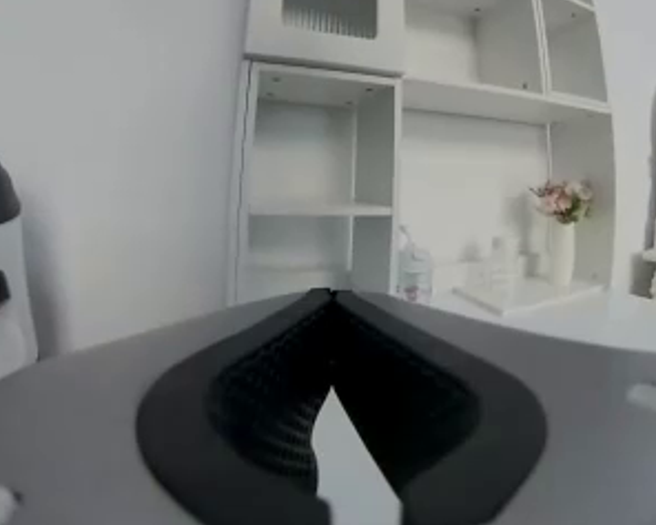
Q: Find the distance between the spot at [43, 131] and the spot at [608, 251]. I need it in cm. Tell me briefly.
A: Close to 146.7 cm.
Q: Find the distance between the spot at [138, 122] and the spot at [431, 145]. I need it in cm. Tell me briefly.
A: Close to 73.1 cm.
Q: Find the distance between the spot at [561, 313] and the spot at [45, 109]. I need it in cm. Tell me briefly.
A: Close to 127.8 cm.
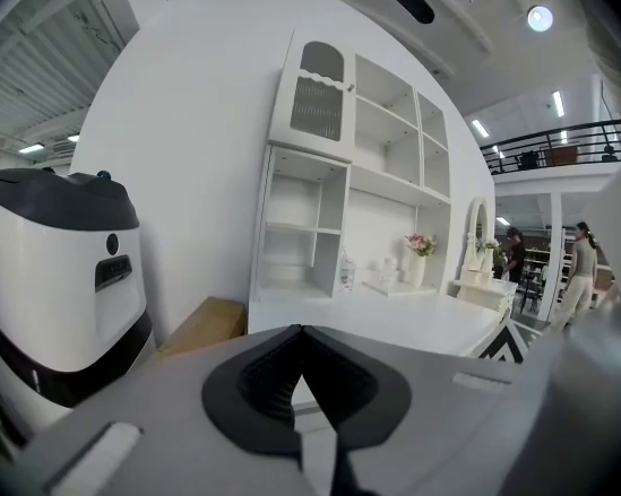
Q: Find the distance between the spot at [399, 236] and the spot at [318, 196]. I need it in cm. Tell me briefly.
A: Close to 57.3 cm.
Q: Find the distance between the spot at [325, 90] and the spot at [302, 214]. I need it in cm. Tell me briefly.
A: Close to 50.4 cm.
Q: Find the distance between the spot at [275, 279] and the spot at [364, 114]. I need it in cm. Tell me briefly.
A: Close to 84.0 cm.
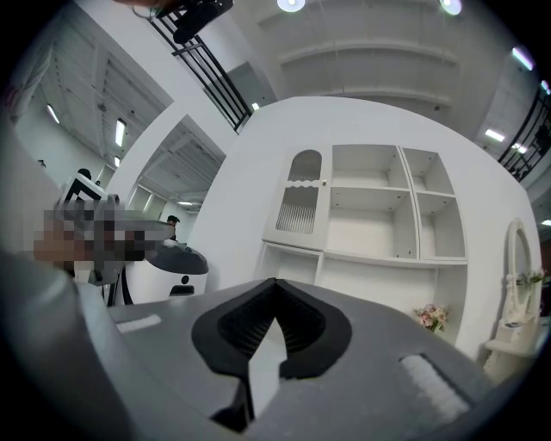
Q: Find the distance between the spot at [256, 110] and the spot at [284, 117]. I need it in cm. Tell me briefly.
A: Close to 100.7 cm.
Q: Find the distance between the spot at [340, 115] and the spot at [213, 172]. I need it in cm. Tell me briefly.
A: Close to 236.0 cm.
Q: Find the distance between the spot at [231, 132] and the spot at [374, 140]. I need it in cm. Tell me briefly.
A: Close to 175.3 cm.
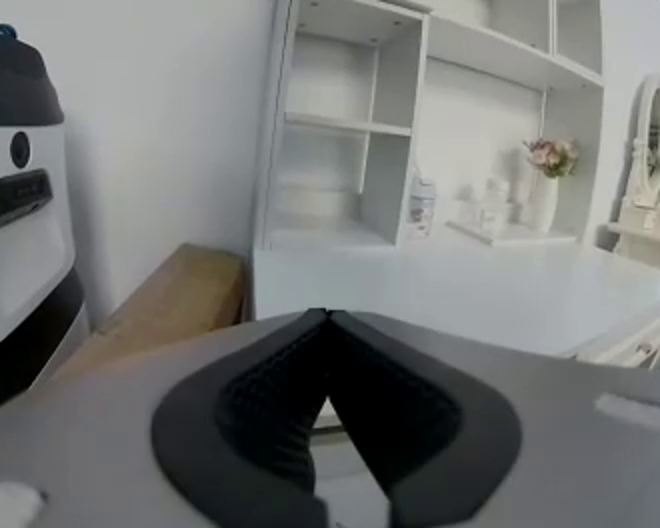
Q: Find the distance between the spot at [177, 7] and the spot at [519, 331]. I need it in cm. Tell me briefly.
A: Close to 91.6 cm.
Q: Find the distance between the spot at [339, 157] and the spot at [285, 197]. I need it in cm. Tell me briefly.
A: Close to 17.5 cm.
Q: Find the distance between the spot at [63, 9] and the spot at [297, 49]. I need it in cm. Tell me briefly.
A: Close to 62.5 cm.
